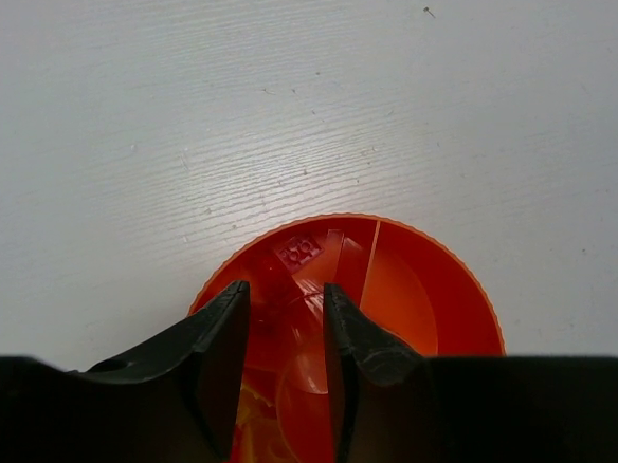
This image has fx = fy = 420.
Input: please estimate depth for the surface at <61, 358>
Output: ~0.254 meters
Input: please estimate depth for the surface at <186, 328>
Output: ~0.097 meters
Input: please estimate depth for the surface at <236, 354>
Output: ~0.118 meters
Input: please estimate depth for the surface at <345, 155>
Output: ~0.280 meters
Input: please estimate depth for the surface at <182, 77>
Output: ~0.270 meters
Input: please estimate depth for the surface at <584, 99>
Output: ~0.301 meters
